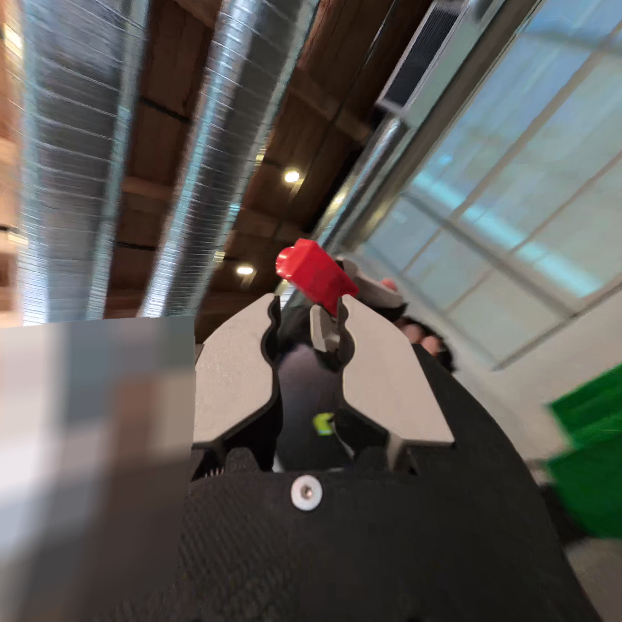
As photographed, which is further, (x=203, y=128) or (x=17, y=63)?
(x=203, y=128)

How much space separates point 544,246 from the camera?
7.310 feet

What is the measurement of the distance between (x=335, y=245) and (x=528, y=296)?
1.86 m

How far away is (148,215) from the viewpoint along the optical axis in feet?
7.80

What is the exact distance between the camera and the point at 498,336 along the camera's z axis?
2462mm

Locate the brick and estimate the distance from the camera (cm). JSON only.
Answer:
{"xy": [314, 276], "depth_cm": 18.7}

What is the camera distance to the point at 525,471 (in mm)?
58

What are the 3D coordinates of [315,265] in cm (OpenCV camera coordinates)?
(0.3, -3.2, 18.4)

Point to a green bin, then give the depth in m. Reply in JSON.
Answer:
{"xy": [592, 454], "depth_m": 0.250}

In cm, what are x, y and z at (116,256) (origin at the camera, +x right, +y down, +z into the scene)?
(-185.8, -52.5, 249.6)

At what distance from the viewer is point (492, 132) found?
2.45 meters

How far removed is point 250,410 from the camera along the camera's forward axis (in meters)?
0.07

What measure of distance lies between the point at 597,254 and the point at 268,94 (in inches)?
104.54

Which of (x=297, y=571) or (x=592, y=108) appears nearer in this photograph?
(x=297, y=571)

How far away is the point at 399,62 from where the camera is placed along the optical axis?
206.1 cm

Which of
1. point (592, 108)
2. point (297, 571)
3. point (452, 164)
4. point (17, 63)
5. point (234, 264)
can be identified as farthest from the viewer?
point (234, 264)

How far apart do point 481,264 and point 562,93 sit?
4.703 ft

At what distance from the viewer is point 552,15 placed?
7.022ft

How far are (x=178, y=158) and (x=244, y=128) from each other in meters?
0.92
